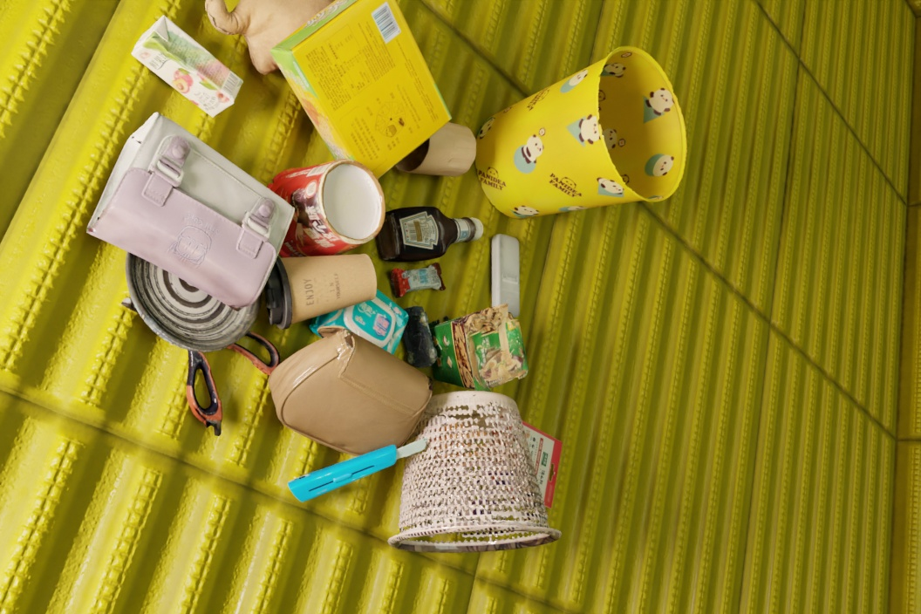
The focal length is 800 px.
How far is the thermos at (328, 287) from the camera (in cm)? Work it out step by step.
Edges: (265, 296), (376, 276)
Physical size across the view ≈ 14.1 cm
Size in pixels = √((376 - 265)² + (296 - 276)²) = 113 px
Distance from the camera = focal length · physical size / size in pixels = 800 · 14.1 / 113 = 99.8 cm
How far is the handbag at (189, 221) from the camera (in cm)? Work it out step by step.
Edges: (113, 169), (278, 254)
Physical size across the view ≈ 20.9 cm
Size in pixels = √((278 - 113)² + (254 - 169)²) = 186 px
Distance from the camera = focal length · physical size / size in pixels = 800 · 20.9 / 186 = 89.9 cm
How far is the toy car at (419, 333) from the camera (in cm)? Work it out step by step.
Edges: (412, 306), (423, 368)
Physical size across the view ≈ 9.2 cm
Size in pixels = √((423 - 412)² + (368 - 306)²) = 63 px
Distance from the camera = focal length · physical size / size in pixels = 800 · 9.2 / 63 = 116.8 cm
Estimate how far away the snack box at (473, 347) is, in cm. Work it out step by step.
Edges: (432, 368), (528, 368)
Physical size across the view ≈ 14.1 cm
Size in pixels = 528 - 432 = 96 px
Distance from the camera = focal length · physical size / size in pixels = 800 · 14.1 / 96 = 117.5 cm
